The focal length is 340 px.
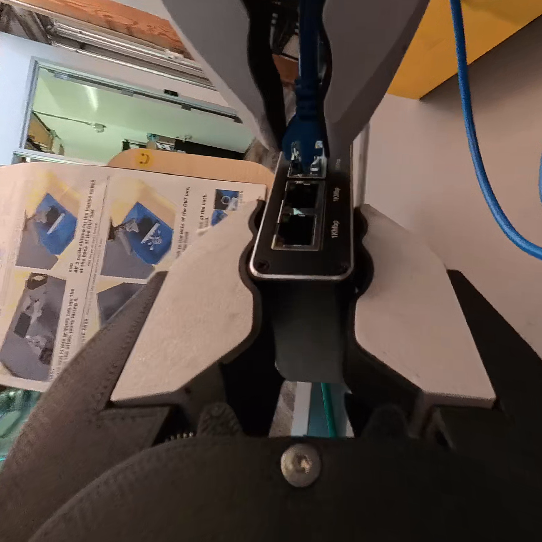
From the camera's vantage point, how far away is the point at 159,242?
0.448 metres

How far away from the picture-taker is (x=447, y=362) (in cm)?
6.7

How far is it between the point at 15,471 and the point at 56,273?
458 millimetres

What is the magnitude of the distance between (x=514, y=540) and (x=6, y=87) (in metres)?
4.619

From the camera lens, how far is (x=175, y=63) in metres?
4.207

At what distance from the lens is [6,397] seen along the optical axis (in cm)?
548.0

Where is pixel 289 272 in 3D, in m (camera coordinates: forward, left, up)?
(0.085, -0.006, 0.001)

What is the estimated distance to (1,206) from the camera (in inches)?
20.25

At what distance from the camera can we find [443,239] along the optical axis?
1.034ft

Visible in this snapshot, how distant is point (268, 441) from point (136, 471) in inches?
0.76

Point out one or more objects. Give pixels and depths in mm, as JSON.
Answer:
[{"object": "black switch", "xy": [301, 233], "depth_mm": 96}]

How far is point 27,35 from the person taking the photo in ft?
11.851

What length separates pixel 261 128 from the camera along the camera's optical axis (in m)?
0.099

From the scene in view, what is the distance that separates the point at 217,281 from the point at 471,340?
0.207 feet

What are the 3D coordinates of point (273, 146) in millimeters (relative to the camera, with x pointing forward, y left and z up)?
(106, -2, 42)
